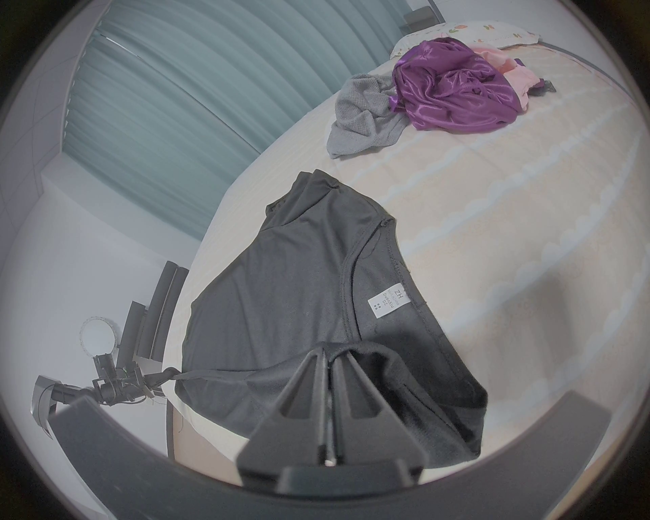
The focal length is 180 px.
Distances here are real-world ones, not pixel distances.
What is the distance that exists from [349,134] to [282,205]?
18.9 cm

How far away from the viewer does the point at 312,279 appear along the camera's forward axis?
209 mm

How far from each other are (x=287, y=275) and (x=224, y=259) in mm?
328

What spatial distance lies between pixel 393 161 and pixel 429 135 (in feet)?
0.232

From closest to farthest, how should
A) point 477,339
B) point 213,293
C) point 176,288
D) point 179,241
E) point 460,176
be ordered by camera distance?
point 477,339 < point 460,176 < point 213,293 < point 176,288 < point 179,241

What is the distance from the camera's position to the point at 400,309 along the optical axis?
0.133 metres

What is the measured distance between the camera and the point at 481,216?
0.123 meters

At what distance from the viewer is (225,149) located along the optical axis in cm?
128.0

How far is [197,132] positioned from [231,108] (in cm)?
39.3

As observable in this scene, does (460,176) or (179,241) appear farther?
(179,241)

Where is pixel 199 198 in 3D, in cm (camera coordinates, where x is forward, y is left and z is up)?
(168.0, 142.4, 70.1)

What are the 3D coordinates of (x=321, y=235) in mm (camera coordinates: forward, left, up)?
(230, 3, 32)

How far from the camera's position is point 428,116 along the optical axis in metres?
0.179

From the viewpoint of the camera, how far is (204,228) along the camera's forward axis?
6.787ft

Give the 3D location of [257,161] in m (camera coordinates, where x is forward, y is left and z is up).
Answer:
(1.030, 0.447, 0.655)

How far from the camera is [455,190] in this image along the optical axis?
5.83 inches

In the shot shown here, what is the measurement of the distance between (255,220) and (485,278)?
1.552 ft

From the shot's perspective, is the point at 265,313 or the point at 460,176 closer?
the point at 460,176

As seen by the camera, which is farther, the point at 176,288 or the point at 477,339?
the point at 176,288

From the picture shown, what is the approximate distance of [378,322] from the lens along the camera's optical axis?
0.458 feet

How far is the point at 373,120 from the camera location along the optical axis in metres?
0.234

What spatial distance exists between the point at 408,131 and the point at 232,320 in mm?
443

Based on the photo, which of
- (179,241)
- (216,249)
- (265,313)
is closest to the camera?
(265,313)
